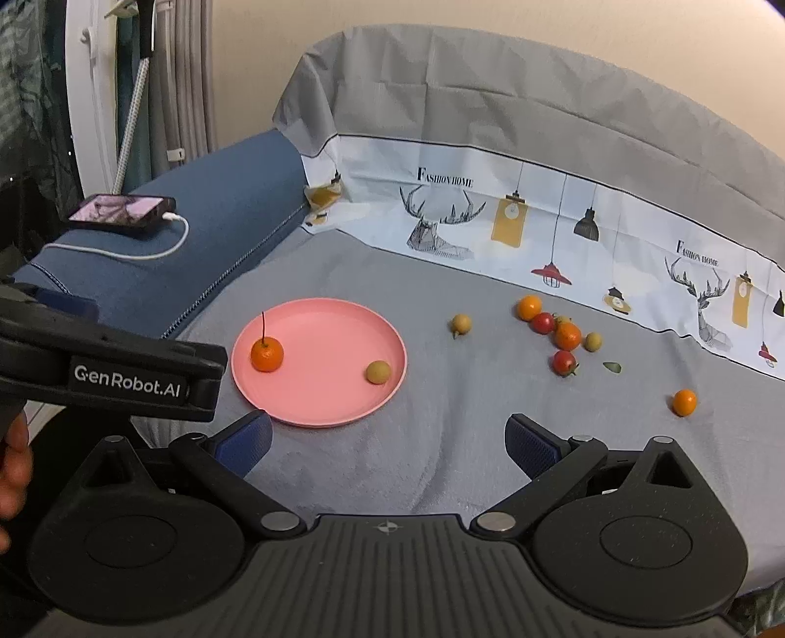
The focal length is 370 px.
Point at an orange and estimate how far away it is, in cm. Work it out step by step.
Position in the image: (265, 351)
Endpoints: (267, 336), (267, 372)
Apparent size = 372 - 336 = 36 px
Real size ≈ 4.0 cm
Distance = focal length * real size / apparent size = 370 * 4.0 / 36 = 41.1 cm
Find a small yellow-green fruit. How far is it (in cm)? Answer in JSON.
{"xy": [377, 373], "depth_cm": 40.4}
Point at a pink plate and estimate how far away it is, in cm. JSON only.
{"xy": [331, 339], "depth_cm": 45.2}
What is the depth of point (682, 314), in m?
0.55
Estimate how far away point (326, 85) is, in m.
0.65
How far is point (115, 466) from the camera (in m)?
0.07
